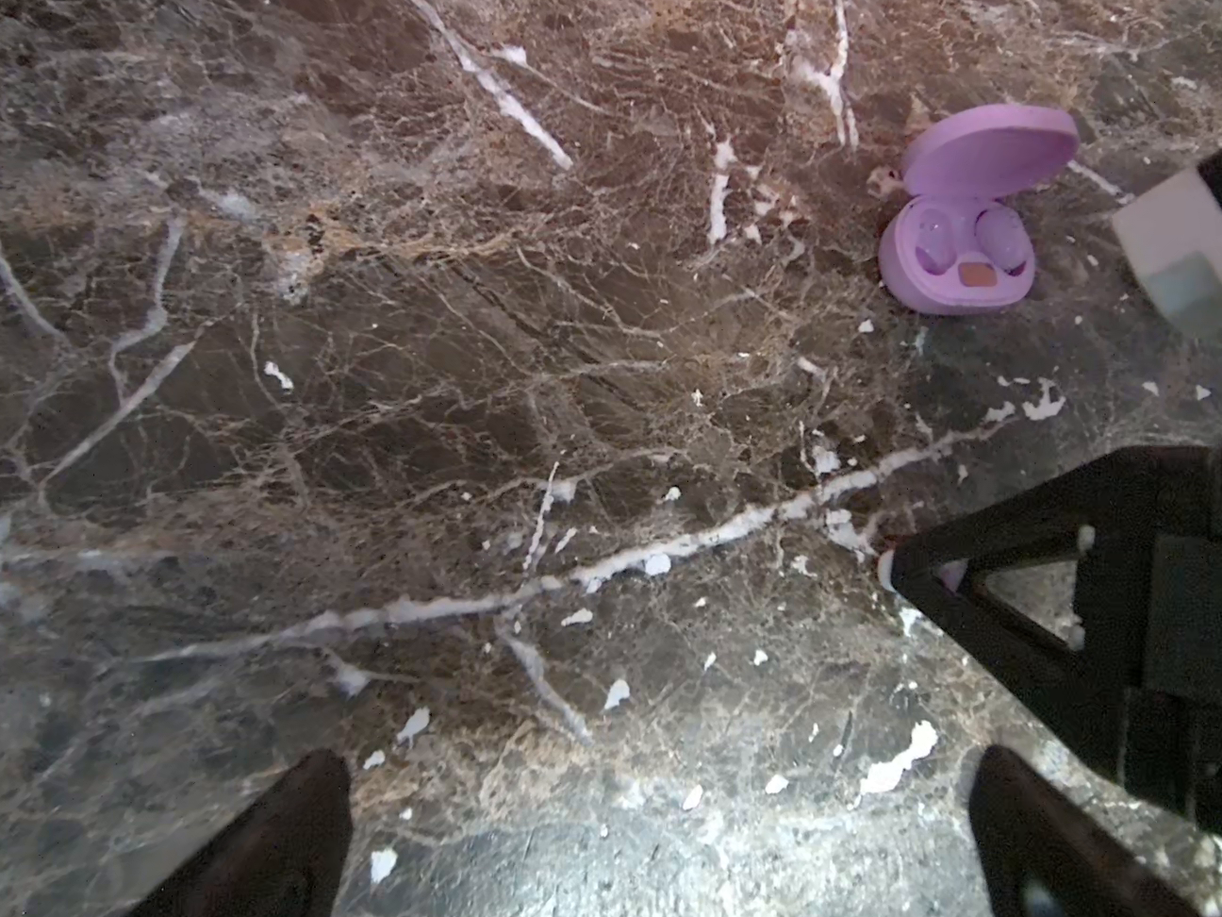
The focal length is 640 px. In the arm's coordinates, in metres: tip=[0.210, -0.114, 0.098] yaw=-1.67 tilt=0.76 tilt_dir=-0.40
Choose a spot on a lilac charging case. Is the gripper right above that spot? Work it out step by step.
Lilac charging case: at (957, 256)
Going straight down, the gripper lands at: (559, 697)
Offset right in the image ≈ 0.135 m
Offset up in the image ≈ 0.135 m
Image right, in the arm's axes = (cos(yaw), sin(yaw)) = (cos(-1.67), sin(-1.67)) = (-0.099, -0.995)
Image up, in the arm's axes = (-sin(yaw), cos(yaw)) = (0.995, -0.099)
Move = offset right · image right + offset up · image up = 0.135 · (-0.099, -0.995) + 0.135 · (0.995, -0.099) = (0.121, -0.148) m
New position = tip + move = (0.210, -0.114) + (0.121, -0.148) = (0.331, -0.262) m
Distance to move = √(0.121² + (-0.148)²) = 0.191 m
Lined up (within 0.02 m)? 0.191 ≥ 0.02, so no
